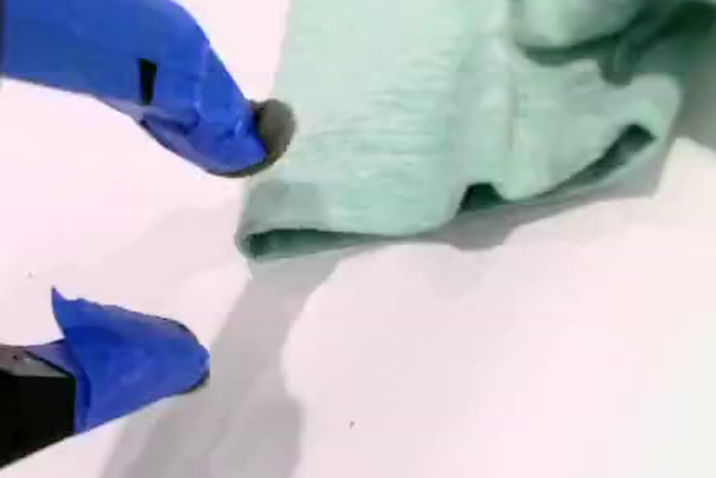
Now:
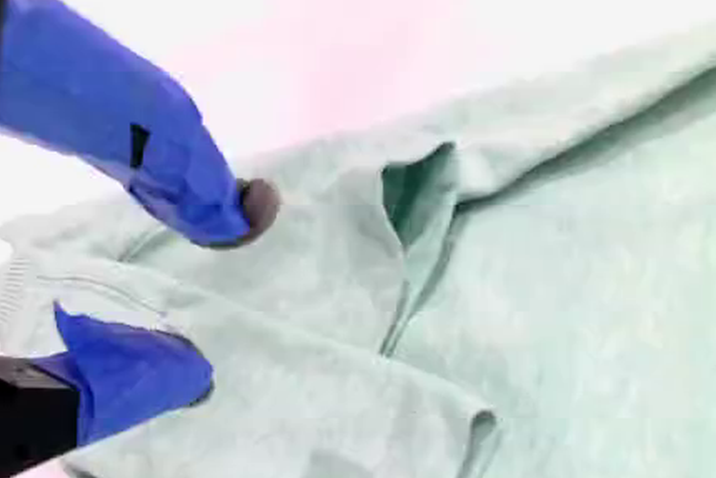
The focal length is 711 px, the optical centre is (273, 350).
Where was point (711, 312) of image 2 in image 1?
out of view
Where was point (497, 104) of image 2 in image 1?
out of view
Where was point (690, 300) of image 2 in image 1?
out of view
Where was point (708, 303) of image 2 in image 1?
out of view
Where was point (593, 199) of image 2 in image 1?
out of view
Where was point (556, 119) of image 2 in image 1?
out of view
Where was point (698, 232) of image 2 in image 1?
out of view
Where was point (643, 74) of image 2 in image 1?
out of view
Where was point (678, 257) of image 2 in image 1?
out of view
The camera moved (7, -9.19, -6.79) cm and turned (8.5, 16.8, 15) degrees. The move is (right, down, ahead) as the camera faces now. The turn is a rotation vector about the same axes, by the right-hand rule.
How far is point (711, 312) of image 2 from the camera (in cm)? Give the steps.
Same point in image 1: out of view, so can't triangulate
Depth: about 13.7 cm
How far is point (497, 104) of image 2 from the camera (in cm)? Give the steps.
Same point in image 1: out of view, so can't triangulate
Depth: about 18.6 cm
